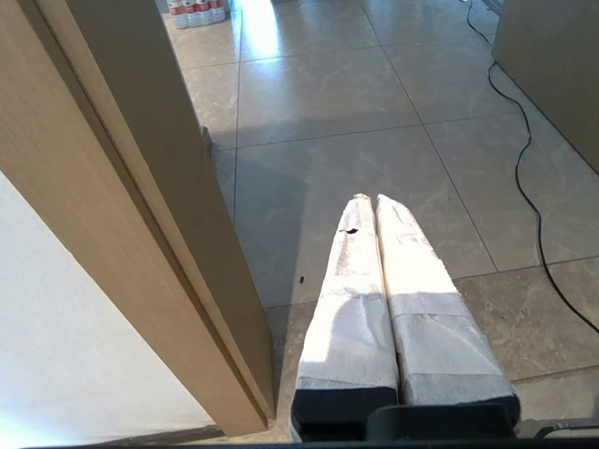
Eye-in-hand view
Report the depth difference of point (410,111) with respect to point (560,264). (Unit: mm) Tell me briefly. by 496 millimetres
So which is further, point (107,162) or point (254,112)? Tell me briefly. Farther: point (254,112)
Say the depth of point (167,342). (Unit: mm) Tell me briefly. About 485 millimetres.
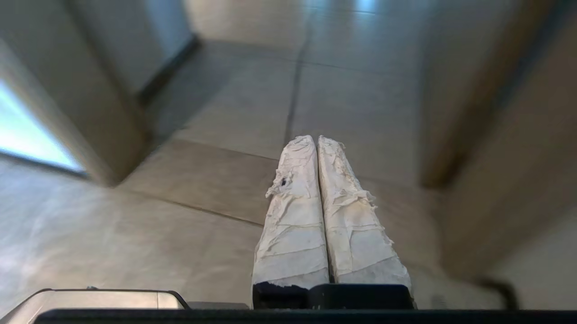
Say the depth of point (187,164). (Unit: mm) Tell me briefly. About 997 millimetres.
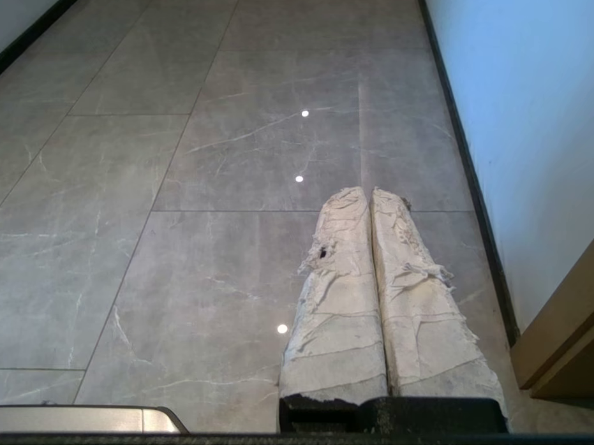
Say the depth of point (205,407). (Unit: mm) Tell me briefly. About 739 millimetres.
